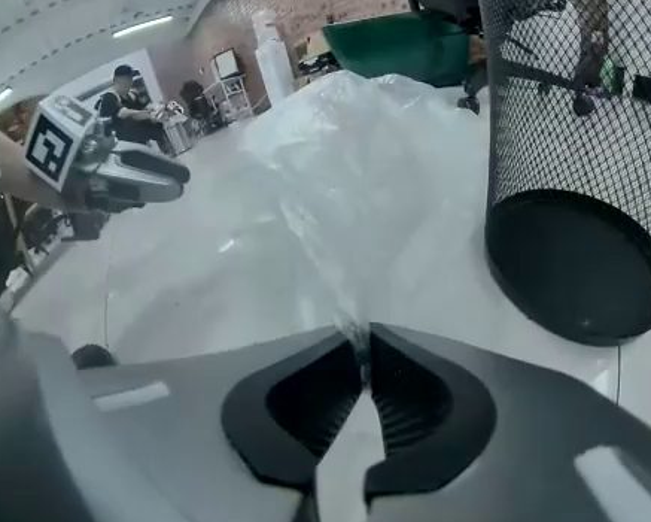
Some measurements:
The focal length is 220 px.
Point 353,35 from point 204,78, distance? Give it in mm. 4686 millimetres.
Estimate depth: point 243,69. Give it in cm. 299.4 centimetres.
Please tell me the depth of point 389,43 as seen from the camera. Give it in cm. 104.7 centimetres.
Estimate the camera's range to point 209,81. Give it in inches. 148.3 inches.
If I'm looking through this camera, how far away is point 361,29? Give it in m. 1.057 metres.
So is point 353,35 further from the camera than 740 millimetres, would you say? Yes.
